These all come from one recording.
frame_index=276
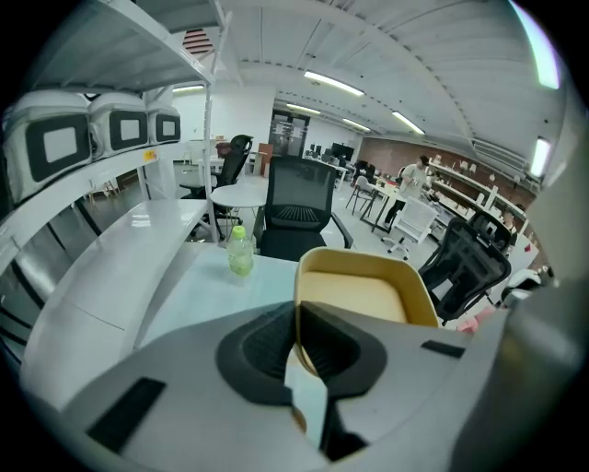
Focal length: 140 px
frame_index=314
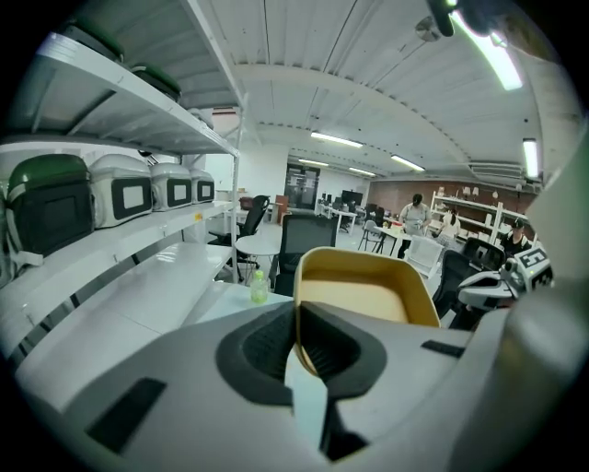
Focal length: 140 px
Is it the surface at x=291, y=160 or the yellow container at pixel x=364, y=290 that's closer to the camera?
Going with the yellow container at pixel x=364, y=290.
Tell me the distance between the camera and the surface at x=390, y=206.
I'd say 525.3 cm.
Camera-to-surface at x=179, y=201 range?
About 62.9 cm.
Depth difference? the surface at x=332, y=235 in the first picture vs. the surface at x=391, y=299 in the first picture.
185.6 cm, approximately.
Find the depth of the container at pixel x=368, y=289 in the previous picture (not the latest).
15.2 cm from the camera.
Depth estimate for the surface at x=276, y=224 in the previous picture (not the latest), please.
103.4 cm.
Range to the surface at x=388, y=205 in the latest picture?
529.1 cm from the camera.
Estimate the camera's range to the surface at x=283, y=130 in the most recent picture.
Roughly 307.5 cm.
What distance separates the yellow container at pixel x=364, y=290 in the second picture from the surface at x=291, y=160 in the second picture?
Best guess: 536.9 cm.
